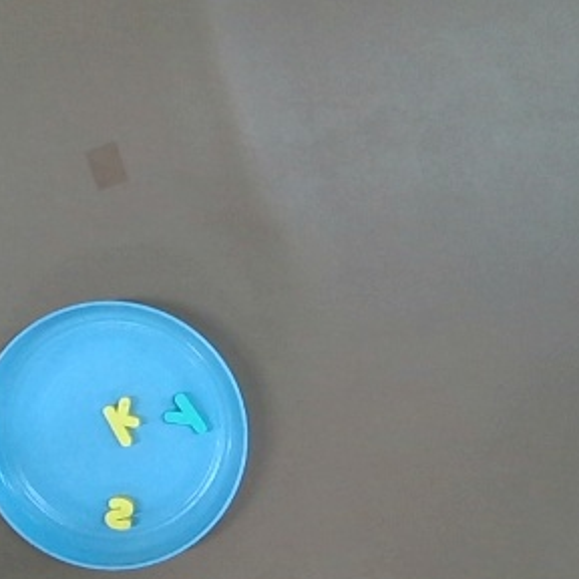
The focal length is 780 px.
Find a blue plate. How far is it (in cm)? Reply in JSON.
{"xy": [53, 459], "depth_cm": 58.4}
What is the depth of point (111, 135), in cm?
56.5
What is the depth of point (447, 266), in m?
0.573
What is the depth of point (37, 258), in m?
0.575
